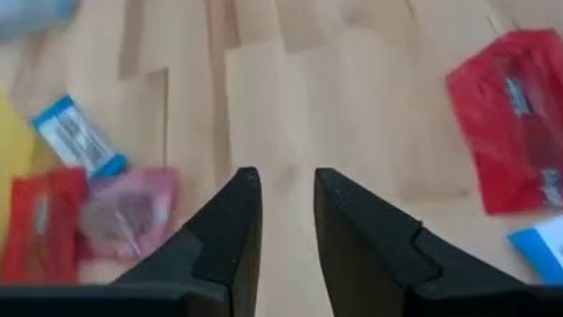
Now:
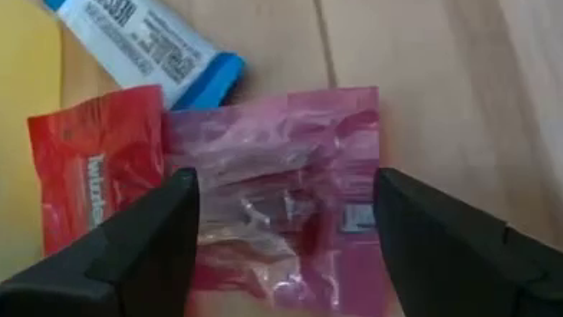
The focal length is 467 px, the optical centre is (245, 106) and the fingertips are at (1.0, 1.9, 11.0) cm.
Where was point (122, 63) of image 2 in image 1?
[69, 155]
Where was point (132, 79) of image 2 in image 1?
[73, 163]
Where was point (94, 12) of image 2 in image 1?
[58, 130]
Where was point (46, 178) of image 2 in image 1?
[16, 211]
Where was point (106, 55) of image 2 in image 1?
[61, 151]
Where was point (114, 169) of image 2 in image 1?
[56, 204]
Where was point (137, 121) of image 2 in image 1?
[72, 182]
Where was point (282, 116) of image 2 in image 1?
[140, 178]
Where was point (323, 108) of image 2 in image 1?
[155, 176]
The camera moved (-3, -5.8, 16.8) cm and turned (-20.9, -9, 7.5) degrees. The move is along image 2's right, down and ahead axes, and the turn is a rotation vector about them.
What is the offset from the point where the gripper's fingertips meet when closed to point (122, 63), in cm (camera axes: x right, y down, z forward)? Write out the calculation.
Same point in image 1: (69, 155)
Lens distortion: small
Corrected for the turn = (69, 155) rotated by (20.9, 9, -7.5) degrees = (143, 1)
Shift in y = 1 - 63 = -62 px
Pixels from centre = 1 - 106 = -105 px
Depth = (focal length · move down - pixels from centre · move ahead) / shift = (467 · (-5.8) - (-105) · 16.8) / (-62) = (-2708.6 - (-1764)) / (-62) = -944.6 / (-62) = 15.2 cm
Right of the camera = (x - centre x) · depth / focal length = (122 - 245) · 15.2 / 467 = -4.0 cm
Down from the camera = (y - centre y) · depth / focal length = (63 - 106) · 15.2 / 467 = -1.4 cm
From the fingertips = (right, down, depth) - fingertips = (-4.0, -1.4, 15.2) - (1.0, 1.9, 11.0) = (-5.0, -3.3, 4.2) cm
Would the fingertips close on that exact spot? no
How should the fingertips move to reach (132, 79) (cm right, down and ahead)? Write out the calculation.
Same point in image 1: (73, 163)
Lens distortion: small
Corrected for the turn = (73, 163) rotated by (20.9, 9, -7.5) degrees = (148, 8)
Shift in y = 8 - 79 = -71 px
Pixels from centre = 8 - 106 = -98 px
Depth = (focal length · move down - pixels from centre · move ahead) / shift = (467 · (-5.8) - (-98) · 16.8) / (-71) = (-2708.6 - (-1646.4)) / (-71) = -1062.2 / (-71) = 15.0 cm
Right of the camera = (x - centre x) · depth / focal length = (132 - 245) · 15.0 / 467 = -3.6 cm
Down from the camera = (y - centre y) · depth / focal length = (79 - 106) · 15.0 / 467 = -0.9 cm
From the fingertips = (right, down, depth) - fingertips = (-3.6, -0.9, 15.0) - (1.0, 1.9, 11.0) = (-4.6, -2.8, 4.0) cm
Would the fingertips close on that exact spot? no
